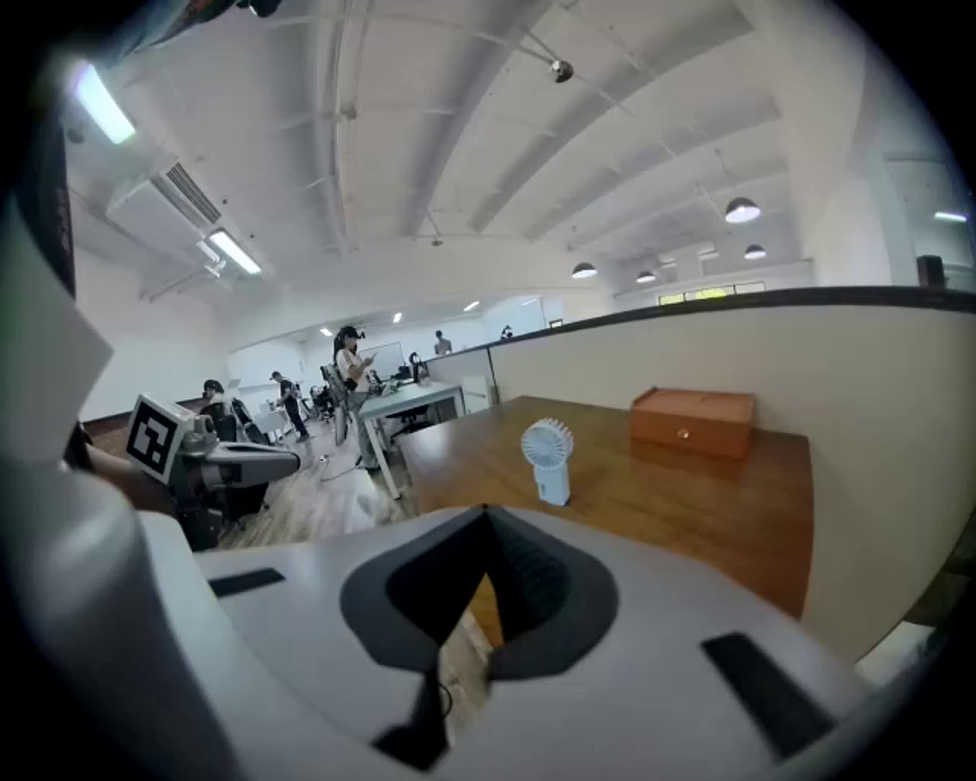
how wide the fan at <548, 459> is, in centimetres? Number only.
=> 5.9
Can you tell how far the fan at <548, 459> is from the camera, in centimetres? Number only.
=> 31.7
